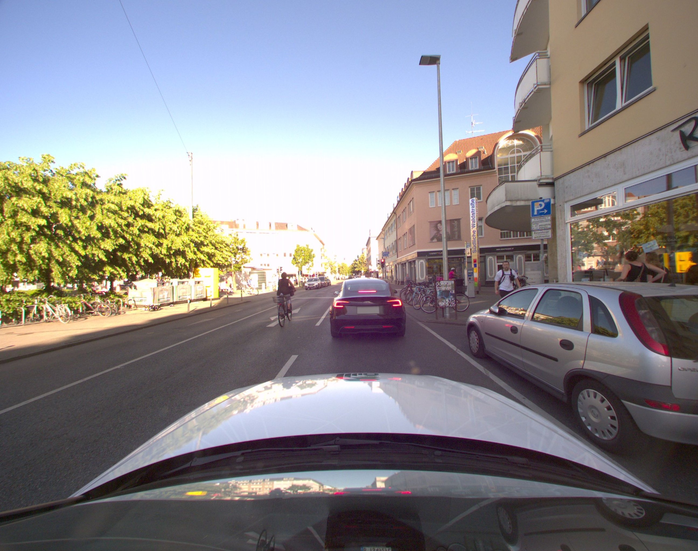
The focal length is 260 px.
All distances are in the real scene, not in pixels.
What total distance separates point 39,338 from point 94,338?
1601 millimetres

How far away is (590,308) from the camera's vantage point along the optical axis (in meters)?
2.51

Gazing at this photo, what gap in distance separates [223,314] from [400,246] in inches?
1162

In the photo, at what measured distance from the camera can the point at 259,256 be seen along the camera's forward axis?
7972 centimetres

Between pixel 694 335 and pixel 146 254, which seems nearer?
pixel 694 335

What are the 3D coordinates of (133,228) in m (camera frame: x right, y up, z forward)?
(-11.60, 2.36, 13.78)

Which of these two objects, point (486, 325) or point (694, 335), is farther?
point (486, 325)

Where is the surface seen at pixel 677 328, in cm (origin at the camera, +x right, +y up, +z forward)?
(267, -44, 216)

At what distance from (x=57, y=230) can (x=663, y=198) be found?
65.2ft

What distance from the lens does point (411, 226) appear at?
98.3 ft

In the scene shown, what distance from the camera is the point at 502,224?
41.0 ft

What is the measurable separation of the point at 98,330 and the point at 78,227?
537 centimetres

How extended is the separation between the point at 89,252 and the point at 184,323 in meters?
6.21

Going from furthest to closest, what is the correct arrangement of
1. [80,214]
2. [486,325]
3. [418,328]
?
[80,214] → [418,328] → [486,325]

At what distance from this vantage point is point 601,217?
26.8 feet

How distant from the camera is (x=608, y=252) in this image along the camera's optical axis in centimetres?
744

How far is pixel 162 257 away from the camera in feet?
52.2

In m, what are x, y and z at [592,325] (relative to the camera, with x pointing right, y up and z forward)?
(2.24, -0.48, 2.45)

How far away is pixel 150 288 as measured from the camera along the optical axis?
556 inches

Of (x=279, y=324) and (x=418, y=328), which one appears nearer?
(x=418, y=328)

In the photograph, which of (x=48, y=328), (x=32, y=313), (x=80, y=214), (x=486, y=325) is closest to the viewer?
(x=486, y=325)

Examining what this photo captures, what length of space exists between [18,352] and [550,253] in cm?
1701

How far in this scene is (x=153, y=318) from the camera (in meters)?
11.4
